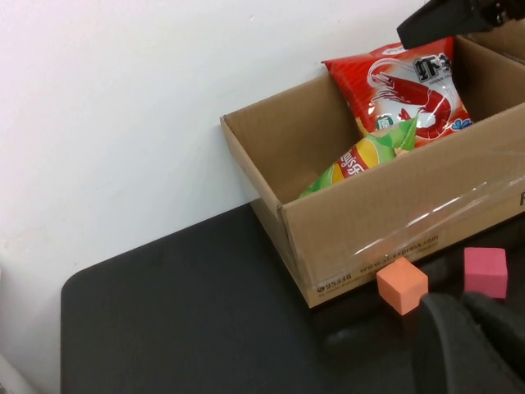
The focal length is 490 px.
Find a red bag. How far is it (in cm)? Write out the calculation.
Pixel: (410, 90)
Edge pixels: (351, 109), (453, 83)
Span in pixels = √((453 − 351)² + (109 − 83)²) = 105 px
True span ≈ 12.2 cm
Depth = focal length × true span / span in pixels = 490 × 12.2 / 105 = 56.9 cm
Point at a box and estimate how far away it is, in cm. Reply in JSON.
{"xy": [393, 222], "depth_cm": 50.2}
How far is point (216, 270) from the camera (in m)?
0.627
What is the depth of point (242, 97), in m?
0.635
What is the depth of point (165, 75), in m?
0.587
